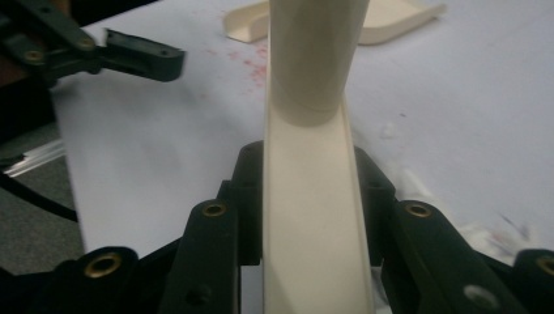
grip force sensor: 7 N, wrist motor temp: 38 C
**Question:** Who is nearer to the camera, the spot at pixel (x=118, y=50) or the spot at pixel (x=407, y=67)?
**Answer:** The spot at pixel (x=118, y=50).

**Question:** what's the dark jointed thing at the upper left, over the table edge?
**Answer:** part of another robot gripper

**Question:** Figure out the depth difference between the spot at pixel (x=45, y=28) and the closer handle at (x=316, y=52)
**Answer:** 63 mm.

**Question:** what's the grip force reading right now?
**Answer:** 7 N

**Question:** The spot at pixel (x=537, y=87) and the spot at pixel (x=505, y=281): which one is nearer to the camera?
**Answer:** The spot at pixel (x=505, y=281).

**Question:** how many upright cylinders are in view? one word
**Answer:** One

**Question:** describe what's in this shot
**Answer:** A dark gripper holds a long cream piece with an upright cylinder over a white table, with another cream object, reddish specks and white scraps behind it.

